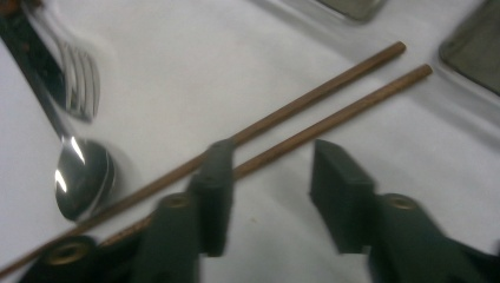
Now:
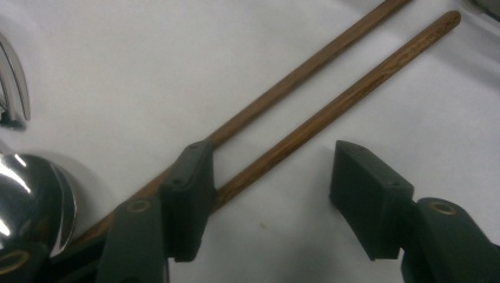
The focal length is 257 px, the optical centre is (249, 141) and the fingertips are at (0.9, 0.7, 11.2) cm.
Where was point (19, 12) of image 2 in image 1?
[106, 44]
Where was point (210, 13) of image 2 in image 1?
[237, 54]
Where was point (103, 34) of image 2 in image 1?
[158, 63]
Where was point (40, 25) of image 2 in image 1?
[118, 53]
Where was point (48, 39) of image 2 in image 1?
[121, 63]
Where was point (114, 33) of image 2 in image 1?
[166, 63]
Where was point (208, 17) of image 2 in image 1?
[235, 57]
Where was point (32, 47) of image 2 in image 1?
[109, 67]
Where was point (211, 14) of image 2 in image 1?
[237, 55]
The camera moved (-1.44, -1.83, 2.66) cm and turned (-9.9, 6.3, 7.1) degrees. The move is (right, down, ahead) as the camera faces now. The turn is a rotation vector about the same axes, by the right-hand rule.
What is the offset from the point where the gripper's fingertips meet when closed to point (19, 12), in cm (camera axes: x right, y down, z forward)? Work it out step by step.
In image 1: (106, 44)
Lens distortion: small
With the camera's turn undone = (106, 44) rotated by (9.9, -6.3, -7.1) degrees = (36, 3)
Parallax in x = 36 - 19 = 17 px
Pixels from centre = 36 - 249 = -213 px
Depth = (focal length × move right - pixels from centre × move ahead) / parallax = (257 × (-1.44) - (-213) × 2.66) / 17 = (-370.08 - (-566.58)) / 17 = 196.5 / 17 = 11.6 cm
Right of the camera = (x - centre x) × depth / focal length = (19 - 249) × 11.6 / 257 = -10.4 cm
Down from the camera = (y - centre y) × depth / focal length = (12 - 141) × 11.6 / 257 = -5.8 cm
Offset = (right, down, depth) - fingertips = (-10.4, -5.8, 11.6) - (0.9, 0.7, 11.2) = (-11.3, -6.5, 0.4) cm
Would the fingertips close on that exact spot? no
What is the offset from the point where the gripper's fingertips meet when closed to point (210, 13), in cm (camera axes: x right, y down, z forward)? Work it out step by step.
In image 1: (237, 54)
Lens distortion: small
With the camera's turn undone = (237, 54) rotated by (9.9, -6.3, -7.1) degrees = (192, 4)
Parallax in x = 192 - 210 = -18 px
Pixels from centre = 192 - 249 = -57 px
Depth = (focal length × move right - pixels from centre × move ahead) / parallax = (257 × (-1.44) - (-57) × 2.66) / (-18) = (-370.08 - (-151.62)) / (-18) = -218.46 / (-18) = 12.1 cm
Right of the camera = (x - centre x) × depth / focal length = (210 - 249) × 12.1 / 257 = -1.8 cm
Down from the camera = (y - centre y) × depth / focal length = (13 - 141) × 12.1 / 257 = -6.0 cm
Offset = (right, down, depth) - fingertips = (-1.8, -6.0, 12.1) - (0.9, 0.7, 11.2) = (-2.7, -6.7, 0.9) cm
Would the fingertips close on that exact spot? no
